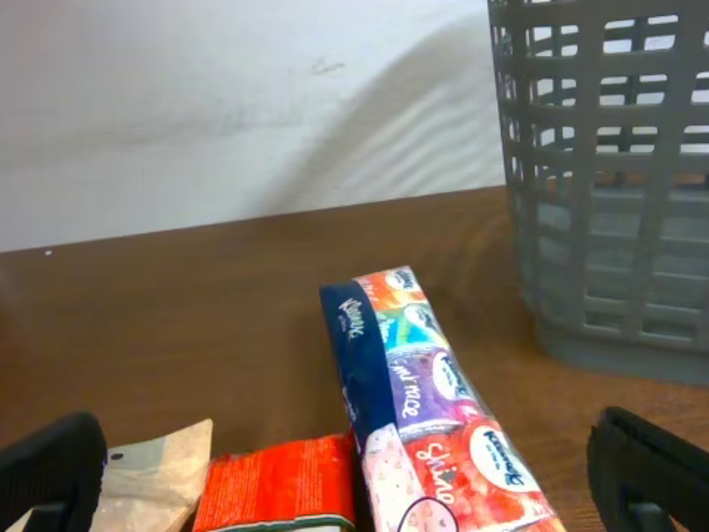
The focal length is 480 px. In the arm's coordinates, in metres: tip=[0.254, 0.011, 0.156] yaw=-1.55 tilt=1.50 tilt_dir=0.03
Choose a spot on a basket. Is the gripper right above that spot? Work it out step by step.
Basket: pixel (665, 93)
Going straight down, the gripper lands: below the image
Gap right in the image ≈ 0.134 m
Gap up in the image ≈ 0.144 m
Image right, in the arm's axes = (cos(yaw), sin(yaw)) = (cos(-1.55), sin(-1.55)) = (0.021, -1.000)
Image up, in the arm's axes = (-sin(yaw), cos(yaw)) = (1.000, 0.021)
Move = gap right × image right + gap up × image up = 0.134 × (0.021, -1.000) + 0.144 × (1.000, 0.021) = (0.147, -0.131) m
New position = tip + move = (0.254, 0.011) + (0.147, -0.131) = (0.401, -0.120) m
Distance to move = √(0.147² + (-0.131)²) = 0.197 m
Lined up (within 0.02 m)? 0.197 ≥ 0.02, so no
